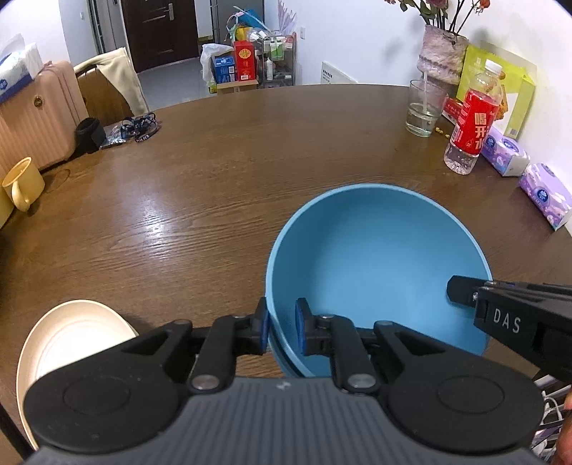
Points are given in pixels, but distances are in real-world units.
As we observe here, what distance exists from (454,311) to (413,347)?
118 millimetres

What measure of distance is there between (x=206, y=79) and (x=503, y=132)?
7.374 feet

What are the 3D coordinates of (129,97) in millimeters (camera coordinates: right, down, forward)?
(-475, -429, 628)

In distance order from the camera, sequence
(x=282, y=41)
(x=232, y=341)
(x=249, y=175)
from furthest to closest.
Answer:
(x=282, y=41) > (x=249, y=175) > (x=232, y=341)

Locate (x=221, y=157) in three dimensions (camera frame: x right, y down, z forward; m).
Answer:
(-0.108, -0.137, 0.431)

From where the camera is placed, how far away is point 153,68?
141.41 inches

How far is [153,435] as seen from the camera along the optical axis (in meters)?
0.04

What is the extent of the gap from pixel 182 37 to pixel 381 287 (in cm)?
501.6

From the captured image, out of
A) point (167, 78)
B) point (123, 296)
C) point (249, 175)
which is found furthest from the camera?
point (167, 78)

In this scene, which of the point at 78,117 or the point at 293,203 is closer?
the point at 293,203

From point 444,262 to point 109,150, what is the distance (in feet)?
2.07

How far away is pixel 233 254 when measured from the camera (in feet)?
1.02

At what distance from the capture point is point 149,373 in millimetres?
56

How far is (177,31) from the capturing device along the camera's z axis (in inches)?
126.96

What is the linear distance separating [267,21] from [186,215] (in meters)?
2.85

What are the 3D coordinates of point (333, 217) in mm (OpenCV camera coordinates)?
(34, -15, 191)

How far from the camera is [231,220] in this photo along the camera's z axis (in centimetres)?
34.3

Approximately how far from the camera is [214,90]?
243.8 centimetres

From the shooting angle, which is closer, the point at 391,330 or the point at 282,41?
the point at 391,330

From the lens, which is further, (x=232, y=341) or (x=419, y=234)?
(x=419, y=234)

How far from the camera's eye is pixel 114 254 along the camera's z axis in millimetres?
308

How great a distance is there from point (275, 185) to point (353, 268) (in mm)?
215

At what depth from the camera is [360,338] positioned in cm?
8.3
